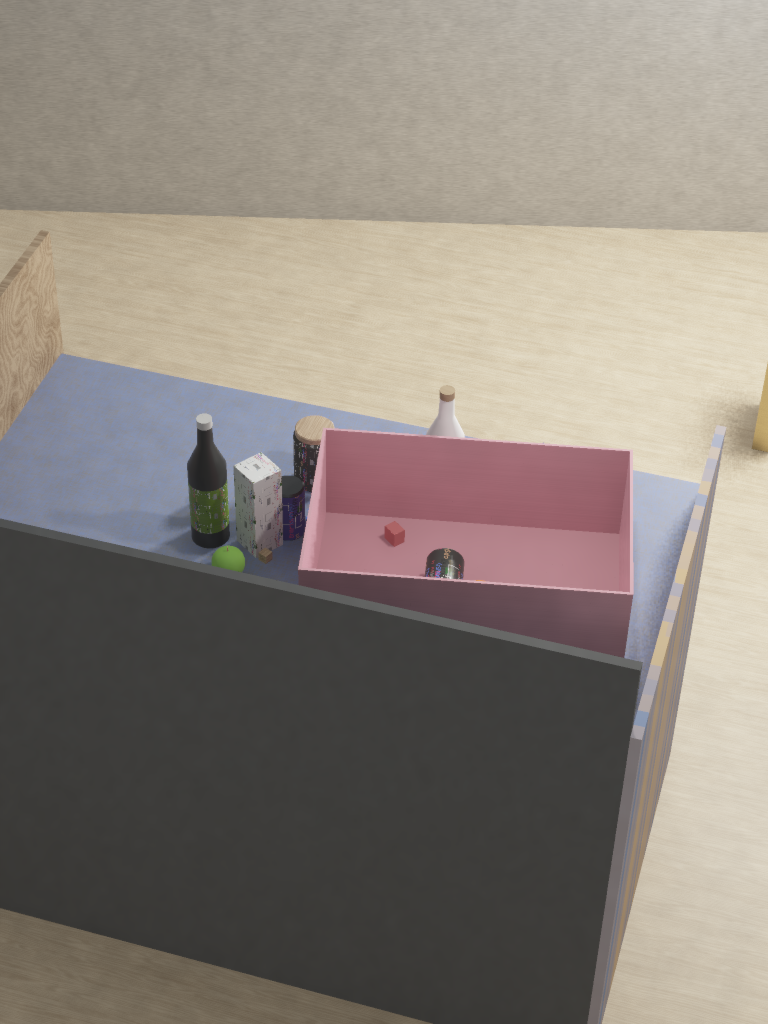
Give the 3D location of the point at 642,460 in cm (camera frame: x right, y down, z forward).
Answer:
(70.8, -14.1, 545.3)

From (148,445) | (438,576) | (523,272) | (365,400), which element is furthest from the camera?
(523,272)

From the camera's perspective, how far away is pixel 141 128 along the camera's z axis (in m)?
6.094

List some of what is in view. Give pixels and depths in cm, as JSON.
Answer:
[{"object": "block", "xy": [394, 533], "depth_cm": 391.6}, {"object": "bottle", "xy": [208, 489], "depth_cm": 382.5}]

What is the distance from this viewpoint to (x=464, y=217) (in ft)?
20.594

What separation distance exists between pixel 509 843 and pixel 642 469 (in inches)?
77.40

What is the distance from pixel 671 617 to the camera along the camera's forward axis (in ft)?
11.796

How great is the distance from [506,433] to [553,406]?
18.4 cm

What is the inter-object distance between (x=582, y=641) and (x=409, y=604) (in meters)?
0.324

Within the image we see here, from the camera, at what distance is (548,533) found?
3.973 metres

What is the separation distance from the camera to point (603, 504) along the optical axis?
392.7 centimetres

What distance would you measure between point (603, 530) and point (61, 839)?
4.175ft

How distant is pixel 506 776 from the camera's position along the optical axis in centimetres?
354.1

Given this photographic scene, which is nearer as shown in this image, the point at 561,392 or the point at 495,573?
the point at 495,573

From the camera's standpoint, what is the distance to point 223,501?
12.684ft

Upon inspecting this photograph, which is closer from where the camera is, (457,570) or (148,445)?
(457,570)

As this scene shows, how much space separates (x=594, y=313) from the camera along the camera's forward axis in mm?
5950

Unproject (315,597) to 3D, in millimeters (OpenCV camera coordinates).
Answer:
(-116, 145, 3384)
